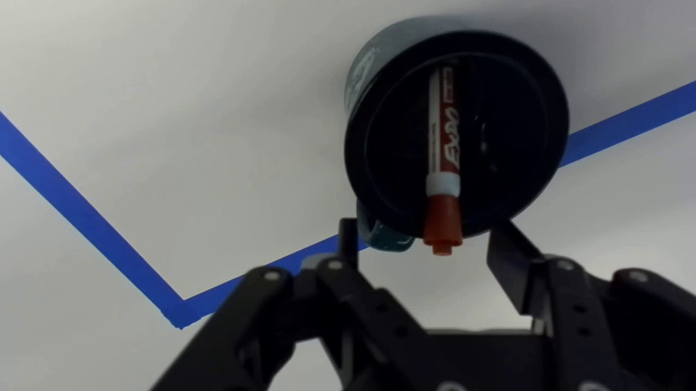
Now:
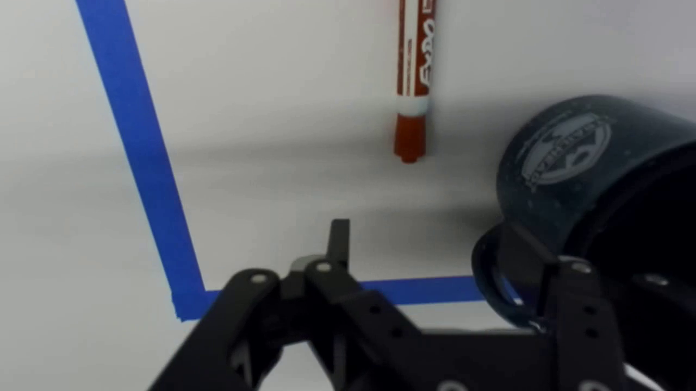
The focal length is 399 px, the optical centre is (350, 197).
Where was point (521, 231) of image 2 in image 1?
on the gripper
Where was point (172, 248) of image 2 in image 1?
[136, 272]
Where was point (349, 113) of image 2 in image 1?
[202, 120]
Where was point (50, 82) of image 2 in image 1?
out of view
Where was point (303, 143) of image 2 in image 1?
[182, 157]
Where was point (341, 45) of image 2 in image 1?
[163, 71]
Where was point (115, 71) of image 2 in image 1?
[18, 159]
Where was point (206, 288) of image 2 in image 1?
[179, 293]
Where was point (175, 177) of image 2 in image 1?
[106, 219]
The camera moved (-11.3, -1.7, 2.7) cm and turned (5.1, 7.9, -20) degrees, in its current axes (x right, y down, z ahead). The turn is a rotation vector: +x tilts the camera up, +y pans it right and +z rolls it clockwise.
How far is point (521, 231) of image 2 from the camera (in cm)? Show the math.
Match in image 1: it moves with the camera, so can't triangulate
Estimated depth ≈ 15.0 cm
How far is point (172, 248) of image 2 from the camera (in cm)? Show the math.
Match in image 1: (136, 272)
Lens distortion: small
Corrected for the turn = (136, 272) rotated by (-5.1, -7.9, 20) degrees = (35, 220)
Parallax in x = 35 − 172 = -137 px
Pixels from centre = 35 − 350 = -315 px
Depth = (focal length × move right − pixels from centre × move ahead) ÷ parallax = (399 × (-11.3) − (-315) × 2.7) ÷ (-137) = (-4508.7 − (-850.5)) ÷ (-137) = -3658.2 ÷ (-137) = 26.7 cm
